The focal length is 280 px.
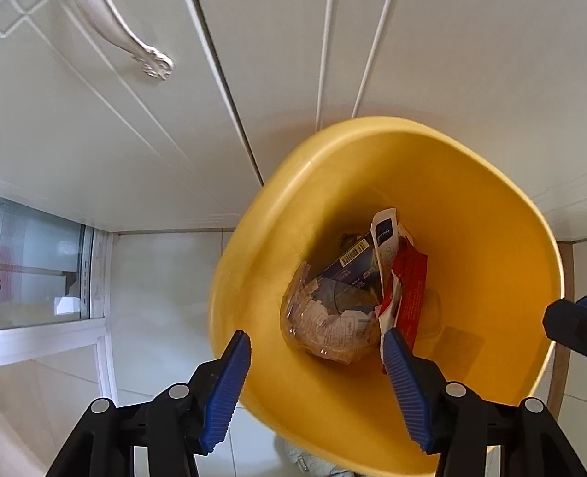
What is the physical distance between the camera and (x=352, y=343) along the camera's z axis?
0.28 metres

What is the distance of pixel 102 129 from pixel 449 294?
37.2 centimetres

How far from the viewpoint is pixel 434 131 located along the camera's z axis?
156 millimetres

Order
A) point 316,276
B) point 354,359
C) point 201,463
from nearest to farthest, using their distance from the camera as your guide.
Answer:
point 354,359 < point 316,276 < point 201,463

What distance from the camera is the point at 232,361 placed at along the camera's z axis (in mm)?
91

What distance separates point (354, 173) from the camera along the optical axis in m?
0.21

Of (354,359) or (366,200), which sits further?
(354,359)

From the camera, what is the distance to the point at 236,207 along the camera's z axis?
16.95 inches

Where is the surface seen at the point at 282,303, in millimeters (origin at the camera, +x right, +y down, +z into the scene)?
(-12, 67, 286)

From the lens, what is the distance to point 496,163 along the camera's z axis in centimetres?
21.1

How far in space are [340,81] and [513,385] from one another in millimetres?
235

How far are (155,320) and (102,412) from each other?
650mm

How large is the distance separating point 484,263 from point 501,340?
0.07 m

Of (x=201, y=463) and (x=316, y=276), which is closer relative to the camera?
(x=316, y=276)

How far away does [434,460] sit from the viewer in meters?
0.13

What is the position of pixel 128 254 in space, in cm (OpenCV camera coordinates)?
(-43.7, 3.2, 65.4)

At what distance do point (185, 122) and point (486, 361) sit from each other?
0.31 meters

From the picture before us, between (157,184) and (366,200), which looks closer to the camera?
(366,200)

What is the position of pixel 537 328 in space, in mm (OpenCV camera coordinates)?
(178, 62, 141)

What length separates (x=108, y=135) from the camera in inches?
7.53

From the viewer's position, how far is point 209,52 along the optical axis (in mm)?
122

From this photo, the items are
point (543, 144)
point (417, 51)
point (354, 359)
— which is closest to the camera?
point (417, 51)

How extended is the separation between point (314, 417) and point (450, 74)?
0.749 feet
